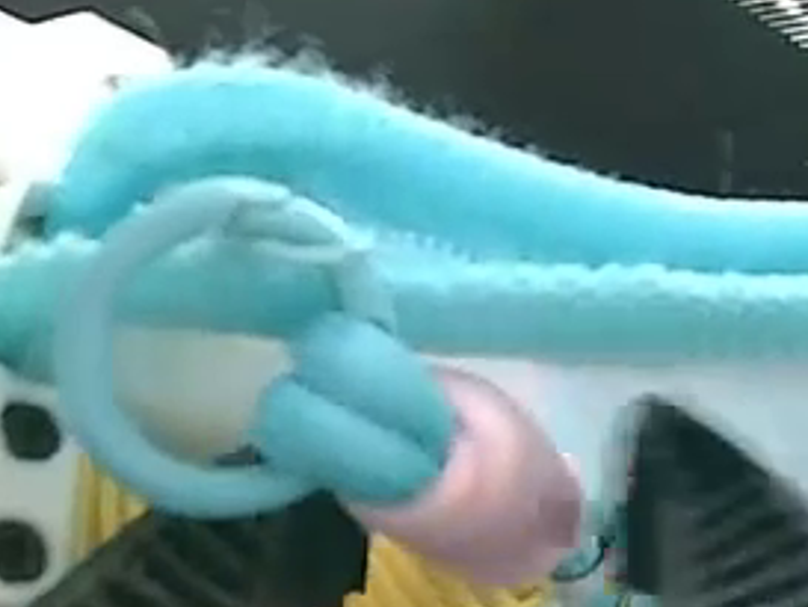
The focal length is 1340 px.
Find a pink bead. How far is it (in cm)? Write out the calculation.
Pixel: (501, 513)
Endpoints: (438, 562), (532, 421)
Size in the image = √((532 - 438)² + (562 - 421)²) = 169 px
Real size ≈ 1.5 cm
Distance from the camera = focal length · real size / size in the image = 1340 · 1.5 / 169 = 11.9 cm
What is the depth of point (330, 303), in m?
0.12
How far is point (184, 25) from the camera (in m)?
0.49
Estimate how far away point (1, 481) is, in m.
0.11
